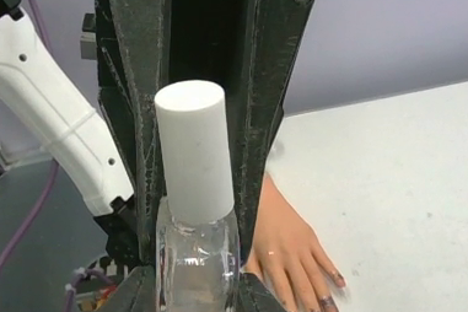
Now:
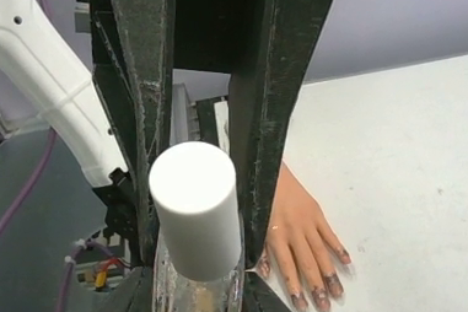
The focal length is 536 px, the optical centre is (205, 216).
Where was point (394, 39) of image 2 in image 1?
[381, 71]
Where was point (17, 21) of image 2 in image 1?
[22, 58]
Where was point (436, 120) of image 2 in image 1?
[424, 148]
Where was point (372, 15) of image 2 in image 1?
[359, 48]
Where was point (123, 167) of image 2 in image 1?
[124, 192]
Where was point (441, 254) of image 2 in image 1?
[433, 276]
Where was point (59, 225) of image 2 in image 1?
[59, 254]
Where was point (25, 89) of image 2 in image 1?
[29, 122]
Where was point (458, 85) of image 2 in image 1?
[444, 113]
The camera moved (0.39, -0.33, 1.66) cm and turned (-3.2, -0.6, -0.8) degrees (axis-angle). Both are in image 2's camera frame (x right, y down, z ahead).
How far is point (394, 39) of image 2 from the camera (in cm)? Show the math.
Same point in image 1: (381, 71)
Lens distortion: small
Corrected for the turn = (381, 71) rotated by (3.2, 0.6, 0.8) degrees = (393, 40)
Parallax in x = 393 - 394 = -1 px, too small to triangulate
Estimated depth ≈ 77.0 cm
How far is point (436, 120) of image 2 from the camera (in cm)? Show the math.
Same point in image 1: (424, 148)
Lens distortion: small
Corrected for the turn = (424, 148) rotated by (3.2, 0.6, 0.8) degrees = (434, 120)
Parallax in x = 434 - 436 = -2 px, too small to triangulate
Estimated depth ≈ 67.3 cm
